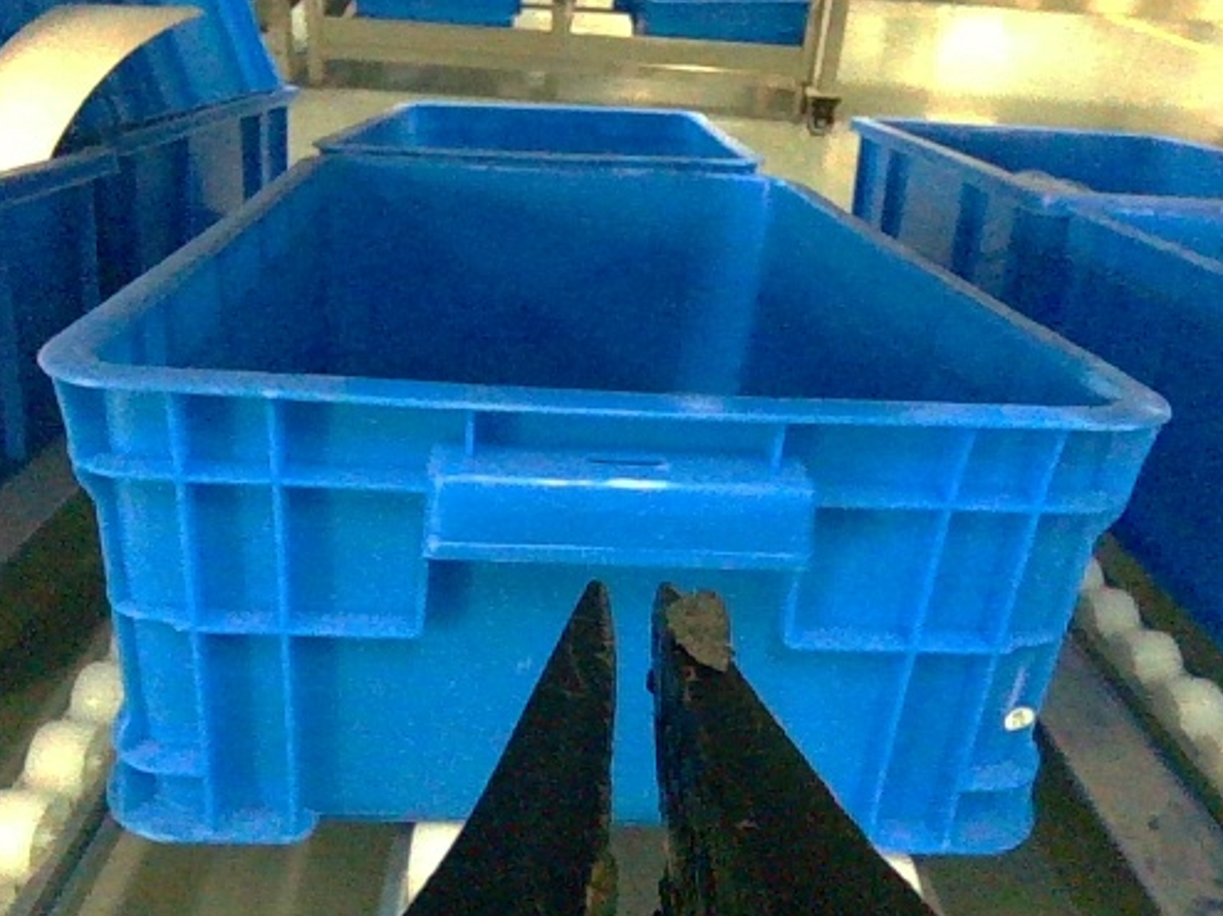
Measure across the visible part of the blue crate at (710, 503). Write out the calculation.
Real span ≈ 29.2 cm
Opposite edges: (93, 495), (1120, 509)
Span in the image = sqrt((1120 - 93)^2 + (509 - 495)^2) = 1027 px
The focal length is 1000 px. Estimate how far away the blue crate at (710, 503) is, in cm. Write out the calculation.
Depth = focal length * real span / span in the image = 1000 * 29.2 / 1027 = 28.4 cm
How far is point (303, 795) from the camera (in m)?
0.321
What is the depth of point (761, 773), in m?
0.072
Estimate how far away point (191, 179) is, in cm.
80.2
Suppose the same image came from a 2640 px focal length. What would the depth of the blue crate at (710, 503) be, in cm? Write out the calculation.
Depth = focal length * real span / span in the image = 2640 * 29.2 / 1027 = 75.1 cm
